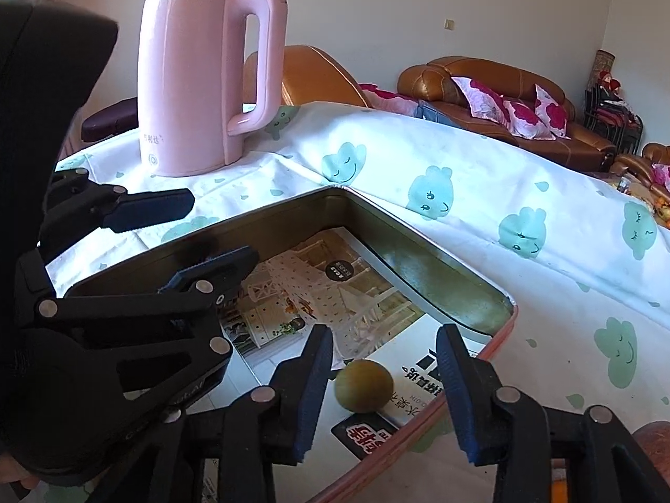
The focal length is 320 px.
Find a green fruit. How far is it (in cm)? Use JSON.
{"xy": [364, 385], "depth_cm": 13.3}
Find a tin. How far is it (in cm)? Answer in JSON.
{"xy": [420, 266], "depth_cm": 19.5}
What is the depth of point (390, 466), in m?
0.121
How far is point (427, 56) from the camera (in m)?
2.191
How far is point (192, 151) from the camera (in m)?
0.290
